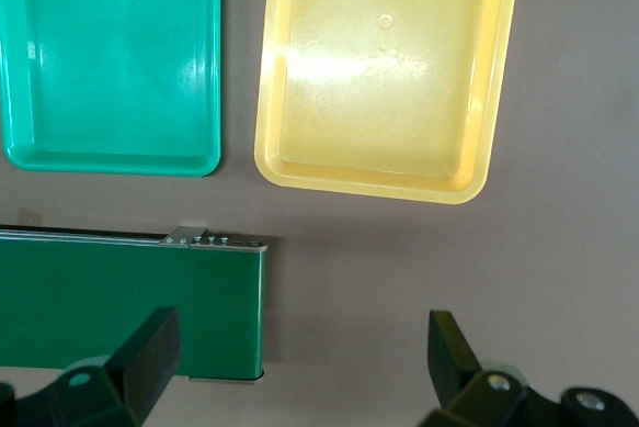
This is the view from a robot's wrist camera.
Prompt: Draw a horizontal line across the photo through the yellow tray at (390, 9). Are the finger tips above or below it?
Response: In the photo, the finger tips are below the yellow tray at (390, 9).

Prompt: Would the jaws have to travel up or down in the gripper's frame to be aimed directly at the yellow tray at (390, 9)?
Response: Go up.

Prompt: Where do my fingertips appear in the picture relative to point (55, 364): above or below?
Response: In the picture, the fingertips are above point (55, 364).

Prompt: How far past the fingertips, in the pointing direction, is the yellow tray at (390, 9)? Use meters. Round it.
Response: 0.34 meters or so.

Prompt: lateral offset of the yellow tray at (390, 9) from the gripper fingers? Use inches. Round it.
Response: Something like 3 inches right.

